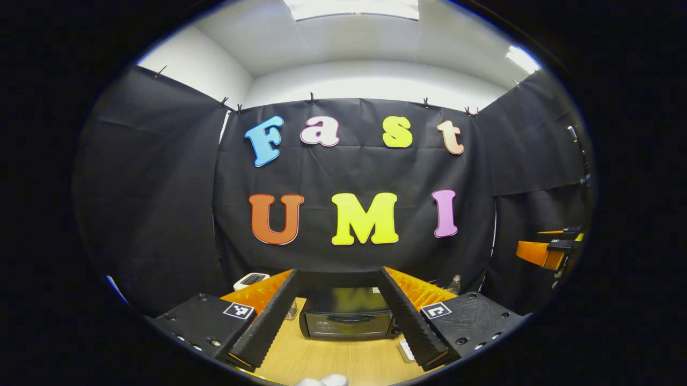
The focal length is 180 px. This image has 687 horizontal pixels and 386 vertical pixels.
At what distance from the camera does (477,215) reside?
2.477 feet

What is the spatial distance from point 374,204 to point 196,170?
3.117ft

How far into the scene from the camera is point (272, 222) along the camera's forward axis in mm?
788

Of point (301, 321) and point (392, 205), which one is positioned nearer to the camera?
point (301, 321)

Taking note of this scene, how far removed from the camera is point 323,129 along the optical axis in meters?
0.860

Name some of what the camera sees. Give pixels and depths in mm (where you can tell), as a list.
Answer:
- small black electric oven (346, 319): 349 mm
- wooden table (343, 362)

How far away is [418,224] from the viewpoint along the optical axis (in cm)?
76.5

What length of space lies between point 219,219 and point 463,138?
5.100ft

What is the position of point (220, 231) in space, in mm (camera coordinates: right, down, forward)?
(-671, 212, 762)

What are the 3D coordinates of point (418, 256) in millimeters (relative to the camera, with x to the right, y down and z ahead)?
(383, 331, 742)

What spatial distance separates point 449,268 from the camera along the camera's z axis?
2.407ft

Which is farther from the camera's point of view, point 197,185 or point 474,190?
point 474,190

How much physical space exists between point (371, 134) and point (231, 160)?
31.42 inches

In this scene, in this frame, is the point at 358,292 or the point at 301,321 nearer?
the point at 301,321

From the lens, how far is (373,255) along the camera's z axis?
2.452ft

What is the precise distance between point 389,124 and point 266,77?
1.274m

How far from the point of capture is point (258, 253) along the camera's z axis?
0.757 m

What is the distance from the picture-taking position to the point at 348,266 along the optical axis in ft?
2.435
